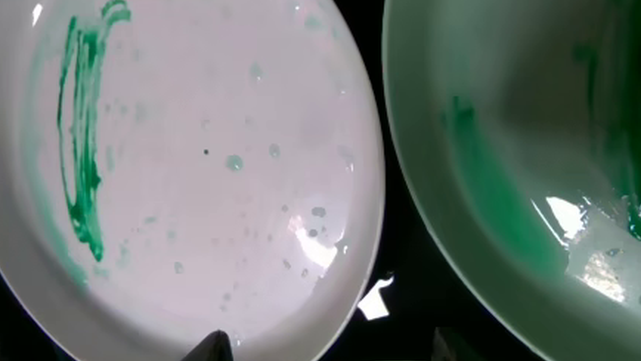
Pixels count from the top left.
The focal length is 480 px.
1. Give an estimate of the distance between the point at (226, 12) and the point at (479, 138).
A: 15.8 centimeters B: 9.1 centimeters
B: 9.1 centimeters
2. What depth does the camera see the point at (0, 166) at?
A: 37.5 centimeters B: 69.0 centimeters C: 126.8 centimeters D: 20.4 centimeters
D: 20.4 centimeters
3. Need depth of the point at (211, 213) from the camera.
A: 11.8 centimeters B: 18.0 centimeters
B: 18.0 centimeters
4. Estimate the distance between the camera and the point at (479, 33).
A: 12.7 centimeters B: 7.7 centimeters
A: 12.7 centimeters
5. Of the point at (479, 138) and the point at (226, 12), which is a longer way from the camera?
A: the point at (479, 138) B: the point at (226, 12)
B: the point at (226, 12)
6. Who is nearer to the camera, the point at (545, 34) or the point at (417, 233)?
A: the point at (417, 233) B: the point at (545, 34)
B: the point at (545, 34)
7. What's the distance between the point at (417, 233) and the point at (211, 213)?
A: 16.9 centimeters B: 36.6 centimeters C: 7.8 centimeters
C: 7.8 centimeters
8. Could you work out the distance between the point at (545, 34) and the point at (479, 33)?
1.6 centimeters
